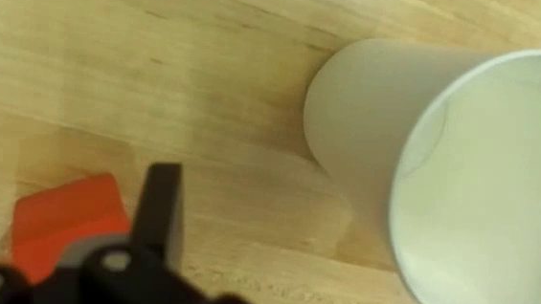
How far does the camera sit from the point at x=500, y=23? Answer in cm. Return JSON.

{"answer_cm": 27.1}

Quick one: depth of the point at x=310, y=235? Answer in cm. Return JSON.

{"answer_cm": 27.7}

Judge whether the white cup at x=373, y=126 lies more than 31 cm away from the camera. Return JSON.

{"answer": false}

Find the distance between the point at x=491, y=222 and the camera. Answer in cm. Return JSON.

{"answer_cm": 23.5}

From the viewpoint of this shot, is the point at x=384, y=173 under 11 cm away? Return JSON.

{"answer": false}

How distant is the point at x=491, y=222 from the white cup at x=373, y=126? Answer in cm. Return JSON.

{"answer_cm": 6.5}

